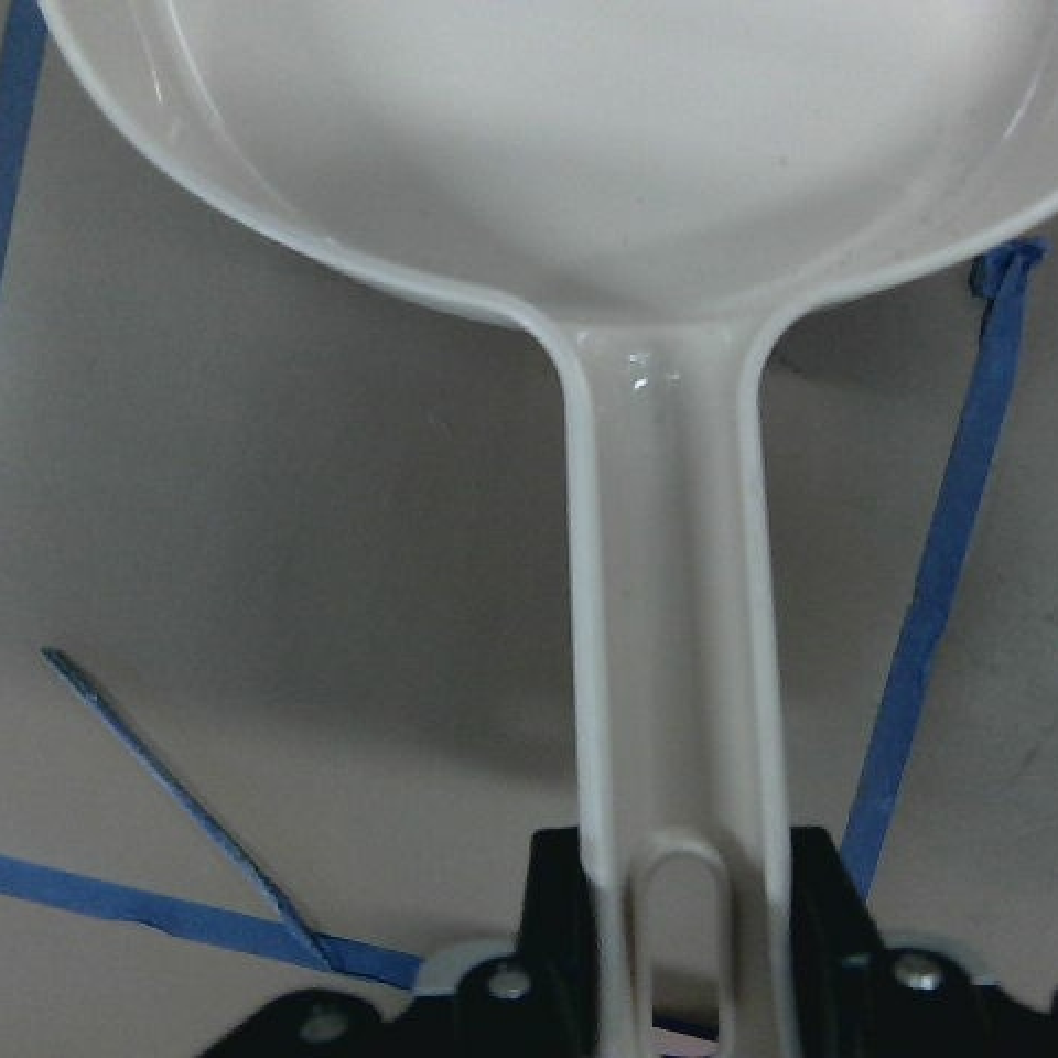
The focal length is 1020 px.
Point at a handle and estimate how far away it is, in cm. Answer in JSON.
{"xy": [671, 563], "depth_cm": 15.7}
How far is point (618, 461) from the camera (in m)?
0.160
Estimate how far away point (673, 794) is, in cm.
15.0
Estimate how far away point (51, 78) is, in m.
0.238
